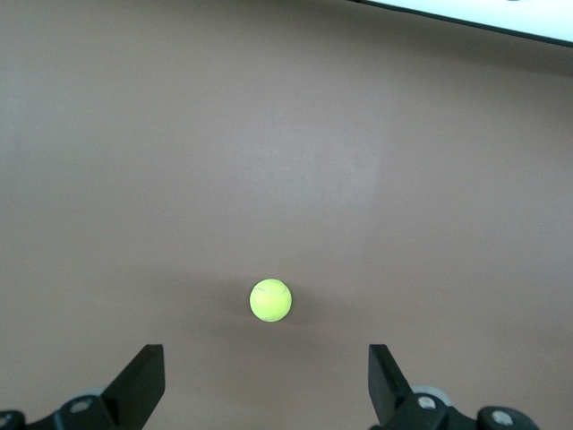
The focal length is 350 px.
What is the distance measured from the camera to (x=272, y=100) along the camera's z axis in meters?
0.553

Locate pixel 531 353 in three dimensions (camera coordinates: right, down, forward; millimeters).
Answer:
(405, 225, 576)

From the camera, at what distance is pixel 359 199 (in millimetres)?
565

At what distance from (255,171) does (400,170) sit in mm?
235

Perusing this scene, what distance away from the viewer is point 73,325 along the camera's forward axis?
0.570m

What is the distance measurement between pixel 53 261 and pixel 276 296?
37.1 centimetres

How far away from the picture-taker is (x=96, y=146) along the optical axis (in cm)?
55.4

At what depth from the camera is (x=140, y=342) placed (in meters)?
0.572

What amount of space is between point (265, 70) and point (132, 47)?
0.213m

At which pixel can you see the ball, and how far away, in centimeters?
(270, 300), 53.8 centimeters

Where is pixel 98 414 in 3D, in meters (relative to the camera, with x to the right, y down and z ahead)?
(-0.056, 0.057, 0.100)

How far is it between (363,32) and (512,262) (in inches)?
17.56

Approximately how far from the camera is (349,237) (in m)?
0.569

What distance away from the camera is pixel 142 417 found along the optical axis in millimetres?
129

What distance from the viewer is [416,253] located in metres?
0.570
